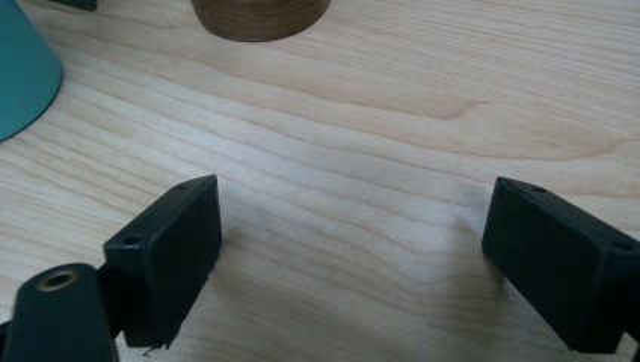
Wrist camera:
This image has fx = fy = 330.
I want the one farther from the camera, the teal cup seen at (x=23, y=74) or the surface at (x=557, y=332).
the teal cup seen at (x=23, y=74)
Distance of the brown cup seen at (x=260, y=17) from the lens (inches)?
5.2 inches
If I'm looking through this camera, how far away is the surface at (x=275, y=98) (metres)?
0.128 metres
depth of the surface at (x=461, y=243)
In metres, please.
0.101 metres
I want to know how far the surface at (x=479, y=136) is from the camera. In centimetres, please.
11.9 centimetres
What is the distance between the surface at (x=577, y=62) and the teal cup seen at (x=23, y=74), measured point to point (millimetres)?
215 millimetres
